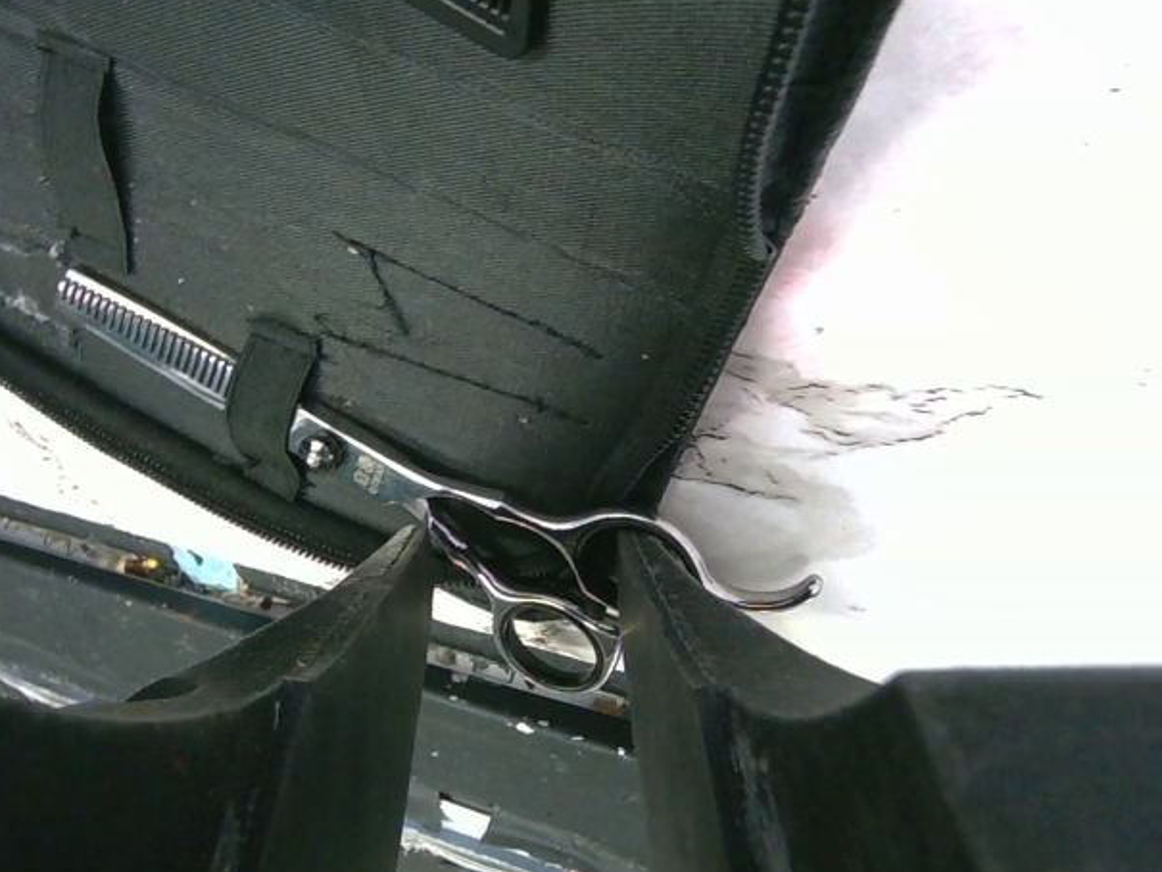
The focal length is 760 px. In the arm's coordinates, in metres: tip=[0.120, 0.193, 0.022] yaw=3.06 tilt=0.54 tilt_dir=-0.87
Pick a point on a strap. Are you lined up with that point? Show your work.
Strap: pixel (75, 72)
Where the gripper would land: (530, 530)
Offset right in the picture ≈ -0.090 m
Offset up in the picture ≈ 0.084 m
Picture right, in the arm's axes = (cos(yaw), sin(yaw)) = (cos(3.06), sin(3.06)) = (-0.997, 0.082)
Picture up, in the arm's axes = (-sin(yaw), cos(yaw)) = (-0.082, -0.997)
Move = offset right × picture right + offset up × picture up = -0.090 × (-0.997, 0.082) + 0.084 × (-0.082, -0.997) = (0.083, -0.091) m
New position = tip + move = (0.120, 0.193) + (0.083, -0.091) = (0.203, 0.102) m
Distance to move = √(0.083² + (-0.091)²) = 0.123 m
Lined up (within 0.02 m)? 0.123 ≥ 0.02, so no
